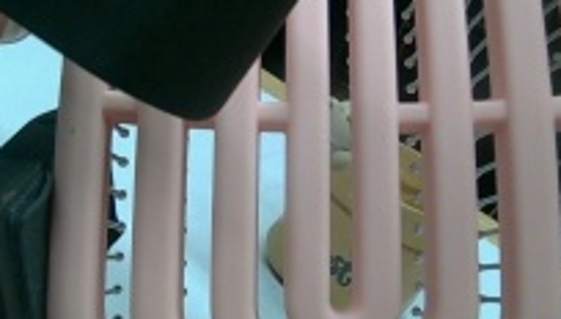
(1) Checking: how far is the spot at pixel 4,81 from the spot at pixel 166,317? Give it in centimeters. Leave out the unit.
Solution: 35.4
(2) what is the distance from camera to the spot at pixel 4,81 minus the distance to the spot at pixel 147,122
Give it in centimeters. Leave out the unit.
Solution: 30.2
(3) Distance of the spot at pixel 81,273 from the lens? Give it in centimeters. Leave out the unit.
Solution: 6.7
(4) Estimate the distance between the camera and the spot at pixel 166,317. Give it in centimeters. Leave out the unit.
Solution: 6.8
